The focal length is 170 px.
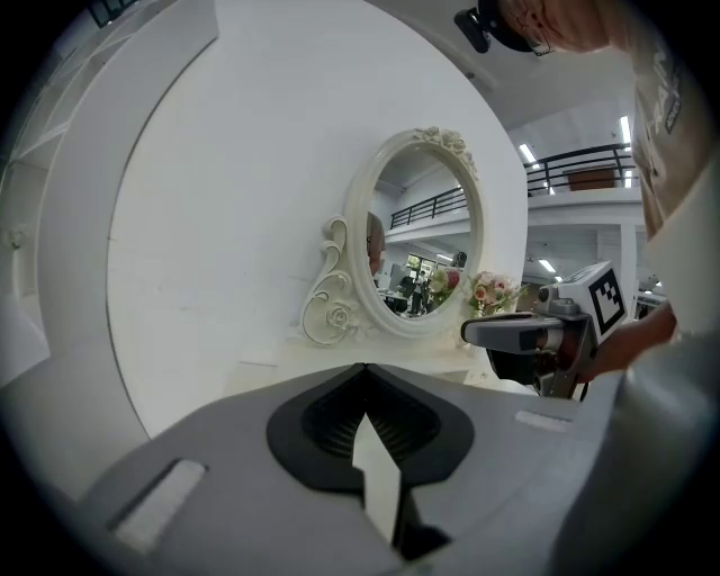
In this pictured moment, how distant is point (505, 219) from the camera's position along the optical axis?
2.128 ft

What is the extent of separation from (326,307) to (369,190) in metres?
0.301

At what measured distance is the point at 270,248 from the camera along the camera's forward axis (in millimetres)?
350

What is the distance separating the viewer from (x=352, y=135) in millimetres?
361

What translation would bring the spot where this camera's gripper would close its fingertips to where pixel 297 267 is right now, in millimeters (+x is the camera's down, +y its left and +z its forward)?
(-96, 160, 263)

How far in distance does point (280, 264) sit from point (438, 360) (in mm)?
536

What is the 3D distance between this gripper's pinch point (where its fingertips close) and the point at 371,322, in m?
0.342

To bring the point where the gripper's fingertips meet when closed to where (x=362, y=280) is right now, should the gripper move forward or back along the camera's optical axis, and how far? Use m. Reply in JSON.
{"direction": "forward", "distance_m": 0.297}

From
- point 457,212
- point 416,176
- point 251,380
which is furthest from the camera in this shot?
point 457,212

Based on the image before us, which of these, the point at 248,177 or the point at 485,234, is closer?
the point at 248,177

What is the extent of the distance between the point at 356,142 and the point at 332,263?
330 millimetres

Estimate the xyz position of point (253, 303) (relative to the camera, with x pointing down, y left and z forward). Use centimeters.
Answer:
(4.1, 25.7, 35.5)

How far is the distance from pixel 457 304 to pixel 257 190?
67.9 cm

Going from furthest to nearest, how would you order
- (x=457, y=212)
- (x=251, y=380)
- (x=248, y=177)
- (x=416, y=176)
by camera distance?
1. (x=457, y=212)
2. (x=416, y=176)
3. (x=251, y=380)
4. (x=248, y=177)

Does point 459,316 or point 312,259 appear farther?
point 459,316

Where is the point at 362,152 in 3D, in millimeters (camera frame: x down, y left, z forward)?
(-346, 3, 374)

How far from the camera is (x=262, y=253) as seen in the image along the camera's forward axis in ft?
1.137

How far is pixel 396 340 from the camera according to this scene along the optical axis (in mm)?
481

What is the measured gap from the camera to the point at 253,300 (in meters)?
0.355

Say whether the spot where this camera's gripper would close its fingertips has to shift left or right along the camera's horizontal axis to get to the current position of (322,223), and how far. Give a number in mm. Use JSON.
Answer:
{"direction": "left", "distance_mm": 104}

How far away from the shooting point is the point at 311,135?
33.3cm

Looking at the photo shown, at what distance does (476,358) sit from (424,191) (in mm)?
607

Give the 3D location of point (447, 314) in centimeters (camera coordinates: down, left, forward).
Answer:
(9.9, -28.7, 54.8)

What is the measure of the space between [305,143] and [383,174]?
21.9cm

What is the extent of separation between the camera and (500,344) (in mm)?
138

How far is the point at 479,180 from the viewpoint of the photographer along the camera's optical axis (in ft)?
1.660

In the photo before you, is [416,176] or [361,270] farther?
[416,176]
